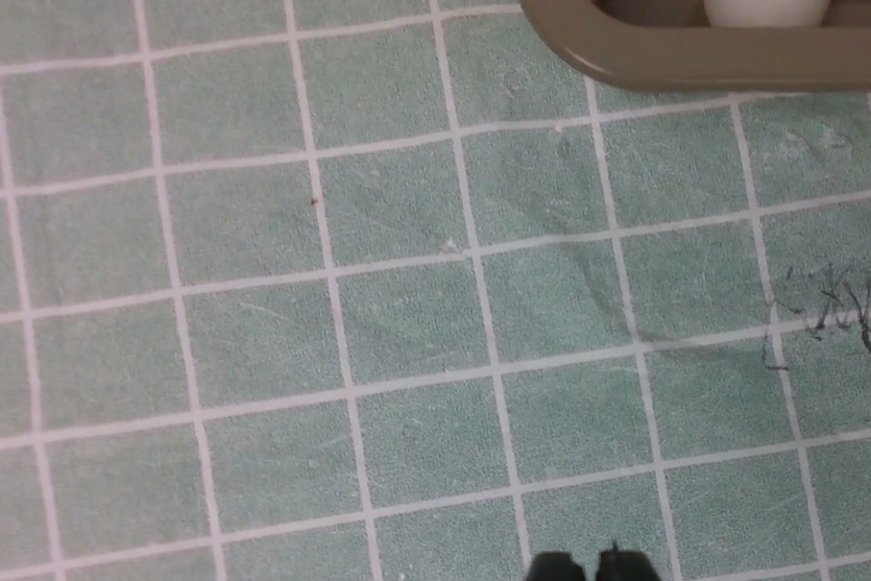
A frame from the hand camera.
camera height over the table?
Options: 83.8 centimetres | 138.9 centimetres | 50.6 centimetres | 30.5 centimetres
30.5 centimetres
